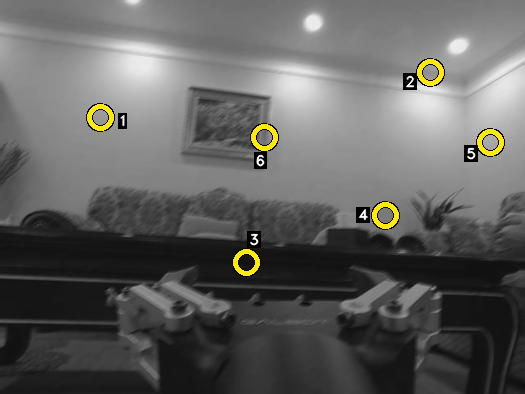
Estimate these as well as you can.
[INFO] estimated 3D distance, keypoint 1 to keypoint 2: 11.1 ft.
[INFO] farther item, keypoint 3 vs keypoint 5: Keypoint 5.
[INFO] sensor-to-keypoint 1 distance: 9.4 ft.
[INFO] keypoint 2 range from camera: 11.3 ft.
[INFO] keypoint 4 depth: 10.3 ft.
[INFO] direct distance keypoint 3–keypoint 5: 11.3 ft.
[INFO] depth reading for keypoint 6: 10.1 ft.
